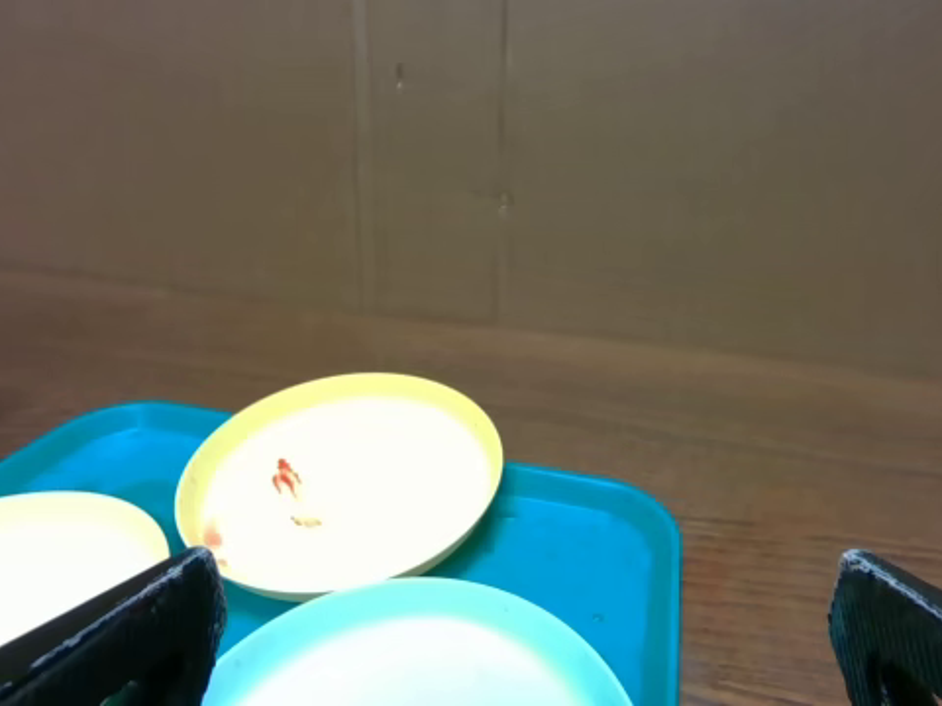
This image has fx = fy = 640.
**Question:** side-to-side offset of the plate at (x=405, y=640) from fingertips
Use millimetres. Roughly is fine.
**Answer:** left by 55

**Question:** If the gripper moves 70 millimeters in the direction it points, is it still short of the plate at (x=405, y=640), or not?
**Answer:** yes

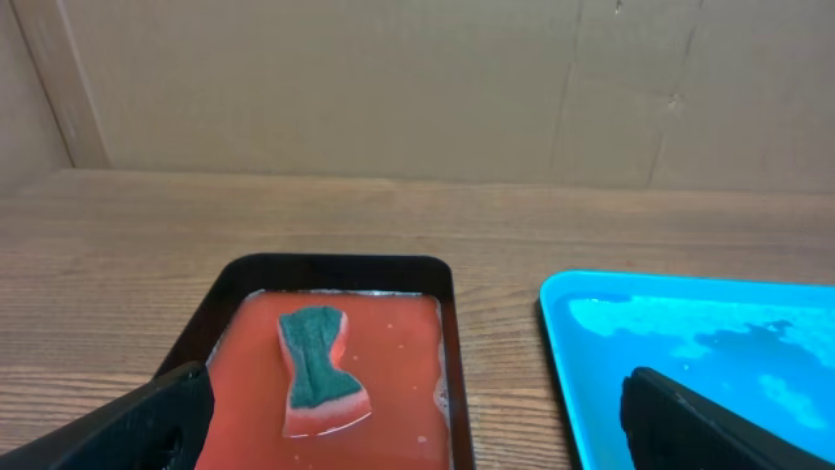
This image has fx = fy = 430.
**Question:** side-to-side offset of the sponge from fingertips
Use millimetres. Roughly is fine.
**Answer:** left by 53

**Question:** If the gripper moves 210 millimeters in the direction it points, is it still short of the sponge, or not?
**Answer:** no

